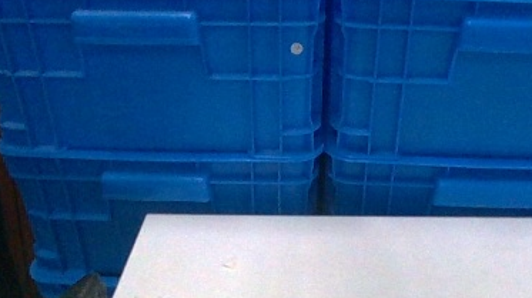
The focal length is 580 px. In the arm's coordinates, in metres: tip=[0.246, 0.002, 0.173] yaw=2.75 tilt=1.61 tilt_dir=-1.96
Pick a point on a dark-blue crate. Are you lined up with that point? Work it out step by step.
Dark-blue crate: at (160, 37)
Where the gripper would land if lowered vertically: below the picture
Offset right in the picture ≈ -0.122 m
Offset up in the picture ≈ 0.381 m
Picture right, in the arm's axes = (cos(yaw), sin(yaw)) = (cos(2.75), sin(2.75)) = (-0.924, 0.382)
Picture up, in the arm's axes = (-sin(yaw), cos(yaw)) = (-0.382, -0.924)
Move = offset right × picture right + offset up × picture up = -0.122 × (-0.924, 0.382) + 0.381 × (-0.382, -0.924) = (-0.033, -0.399) m
Goal = tip + move = (0.246, 0.002) + (-0.033, -0.399) = (0.213, -0.397) m
Length of the move = √((-0.033)² + (-0.399)²) = 0.400 m
Lined up (within 0.02 m)? 0.400 ≥ 0.02, so no
